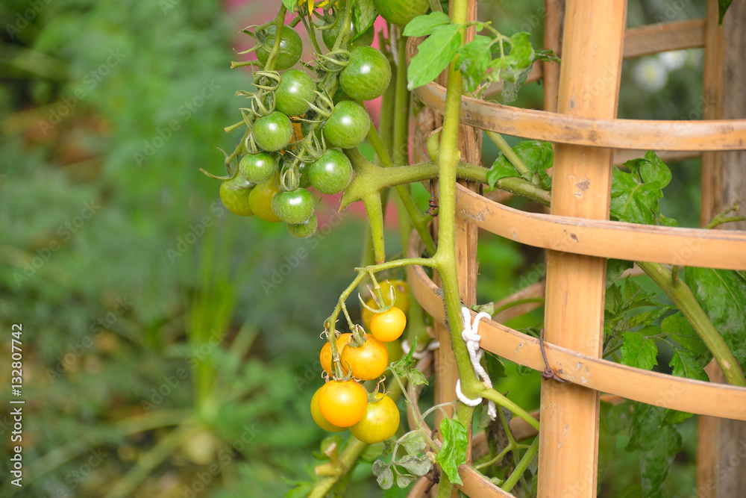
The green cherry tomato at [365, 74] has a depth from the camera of 0.51 m.
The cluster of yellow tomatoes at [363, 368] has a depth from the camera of 0.52 m.
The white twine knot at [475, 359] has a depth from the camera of 0.53 m.
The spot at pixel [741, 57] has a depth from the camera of 0.74 m.
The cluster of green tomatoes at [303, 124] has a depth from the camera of 0.53 m.
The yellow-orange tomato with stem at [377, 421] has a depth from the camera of 0.54 m.
